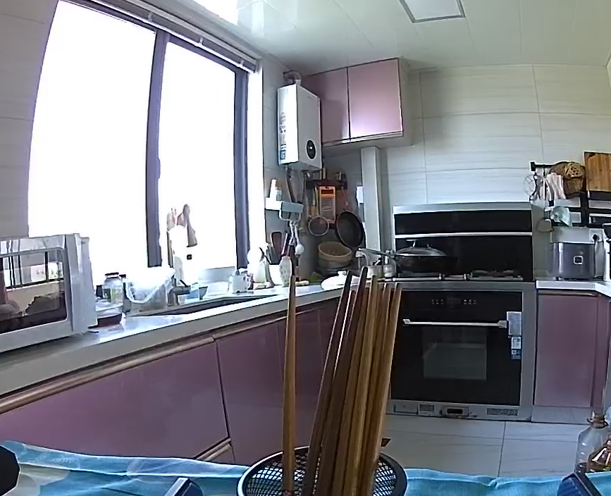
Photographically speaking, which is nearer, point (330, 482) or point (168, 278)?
point (330, 482)

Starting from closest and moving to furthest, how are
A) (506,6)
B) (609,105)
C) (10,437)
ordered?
1. (10,437)
2. (506,6)
3. (609,105)

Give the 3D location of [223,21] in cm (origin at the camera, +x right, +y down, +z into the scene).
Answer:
(-50.0, -131.3, 220.5)

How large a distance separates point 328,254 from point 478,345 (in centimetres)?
118.7

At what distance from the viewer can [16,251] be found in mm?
850

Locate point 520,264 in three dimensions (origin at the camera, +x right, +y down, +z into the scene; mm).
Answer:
(1309, 55, 2442)

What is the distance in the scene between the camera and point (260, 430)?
1.362m

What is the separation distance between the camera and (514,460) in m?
1.615

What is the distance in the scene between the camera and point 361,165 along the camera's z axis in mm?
3068

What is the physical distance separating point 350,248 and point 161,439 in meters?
2.160

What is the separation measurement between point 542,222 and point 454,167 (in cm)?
69.4

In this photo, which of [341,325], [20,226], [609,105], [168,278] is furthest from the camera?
[609,105]

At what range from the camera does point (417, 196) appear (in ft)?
9.570

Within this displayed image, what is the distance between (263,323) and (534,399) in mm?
1588

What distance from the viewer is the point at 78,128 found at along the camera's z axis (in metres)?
1.570

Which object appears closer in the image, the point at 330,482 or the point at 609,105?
the point at 330,482

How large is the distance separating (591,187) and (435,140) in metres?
1.091

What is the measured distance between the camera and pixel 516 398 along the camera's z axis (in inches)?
80.99

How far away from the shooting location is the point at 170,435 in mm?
992

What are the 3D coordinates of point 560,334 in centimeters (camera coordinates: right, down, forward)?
(132.6, 39.8, 194.9)

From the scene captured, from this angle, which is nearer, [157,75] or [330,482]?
[330,482]

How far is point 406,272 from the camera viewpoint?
260.2 centimetres

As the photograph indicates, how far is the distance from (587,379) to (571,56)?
82.45 inches
